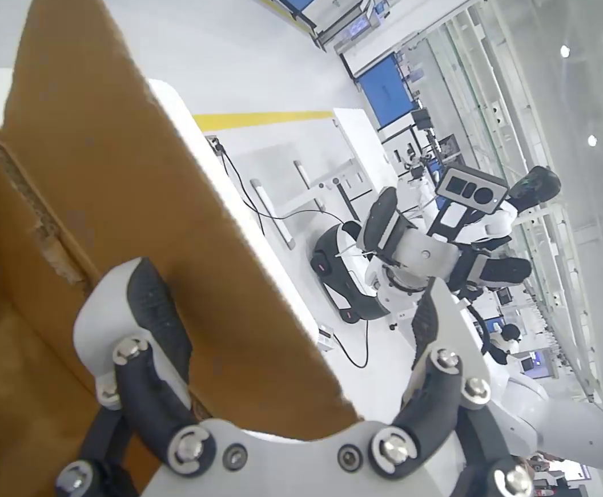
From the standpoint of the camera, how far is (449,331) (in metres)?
0.093

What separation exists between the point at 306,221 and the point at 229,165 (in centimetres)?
73.2

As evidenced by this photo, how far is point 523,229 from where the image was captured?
593.2 centimetres

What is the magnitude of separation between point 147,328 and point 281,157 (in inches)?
91.31

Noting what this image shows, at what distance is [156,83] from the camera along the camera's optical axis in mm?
472

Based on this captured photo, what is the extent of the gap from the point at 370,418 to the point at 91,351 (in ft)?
7.098

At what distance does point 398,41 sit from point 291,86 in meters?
4.356

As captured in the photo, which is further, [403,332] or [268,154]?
[403,332]

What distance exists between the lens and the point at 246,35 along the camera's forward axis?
2.607 m

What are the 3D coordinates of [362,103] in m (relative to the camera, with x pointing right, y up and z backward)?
(1.380, 3.310, -6.395)

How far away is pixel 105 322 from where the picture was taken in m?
0.077

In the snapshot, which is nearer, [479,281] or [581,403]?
[479,281]

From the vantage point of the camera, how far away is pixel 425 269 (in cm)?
27.1

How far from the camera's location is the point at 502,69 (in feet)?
19.296

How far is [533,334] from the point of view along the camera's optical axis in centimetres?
577.9

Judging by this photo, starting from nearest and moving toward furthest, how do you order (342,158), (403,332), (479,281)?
(479,281) → (403,332) → (342,158)

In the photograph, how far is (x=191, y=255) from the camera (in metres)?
0.114

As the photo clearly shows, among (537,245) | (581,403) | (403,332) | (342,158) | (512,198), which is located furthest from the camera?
(537,245)

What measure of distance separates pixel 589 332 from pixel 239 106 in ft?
27.036

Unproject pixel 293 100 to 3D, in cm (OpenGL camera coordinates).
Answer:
(-9.1, 161.1, -302.3)

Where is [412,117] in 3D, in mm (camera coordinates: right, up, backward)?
(2048, 2421, -5181)

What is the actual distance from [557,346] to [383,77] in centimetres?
705.4

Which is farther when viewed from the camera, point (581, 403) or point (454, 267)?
point (581, 403)
